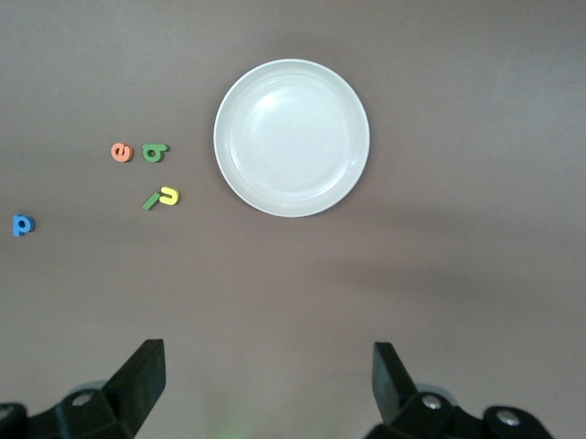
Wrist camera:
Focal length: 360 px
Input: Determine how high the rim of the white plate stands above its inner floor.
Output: 2.2 cm
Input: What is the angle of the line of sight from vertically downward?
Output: 15 degrees
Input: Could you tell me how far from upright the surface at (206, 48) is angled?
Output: 90 degrees
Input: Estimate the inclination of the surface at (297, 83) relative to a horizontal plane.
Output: 17 degrees
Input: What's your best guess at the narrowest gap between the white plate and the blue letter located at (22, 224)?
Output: 29.8 cm
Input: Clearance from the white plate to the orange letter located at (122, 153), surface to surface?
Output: 11.9 cm
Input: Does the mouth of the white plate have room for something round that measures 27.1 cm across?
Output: no
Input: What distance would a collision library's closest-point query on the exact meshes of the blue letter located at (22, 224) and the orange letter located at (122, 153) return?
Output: 16.4 cm
